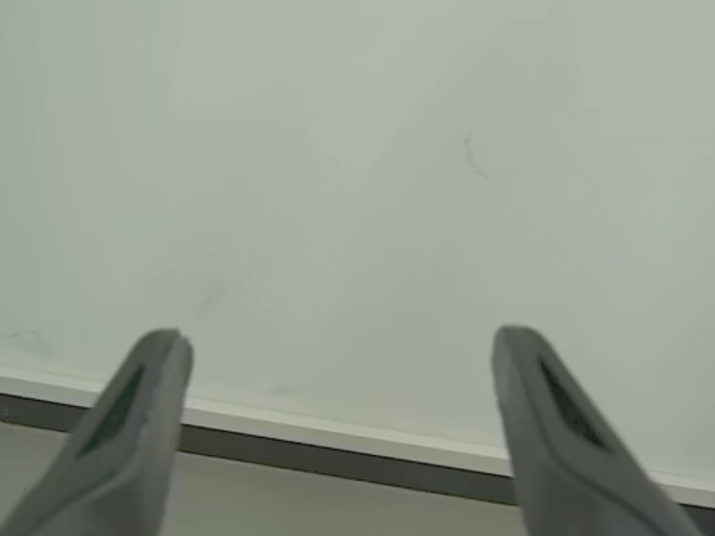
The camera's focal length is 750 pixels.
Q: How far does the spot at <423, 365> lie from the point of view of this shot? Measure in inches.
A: 28.6 inches
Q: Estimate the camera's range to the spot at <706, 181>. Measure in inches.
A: 24.6 inches
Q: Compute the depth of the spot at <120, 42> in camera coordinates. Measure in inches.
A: 23.2 inches
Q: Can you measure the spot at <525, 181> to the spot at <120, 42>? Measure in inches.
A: 13.7 inches
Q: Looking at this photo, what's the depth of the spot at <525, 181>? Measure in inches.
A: 24.8 inches
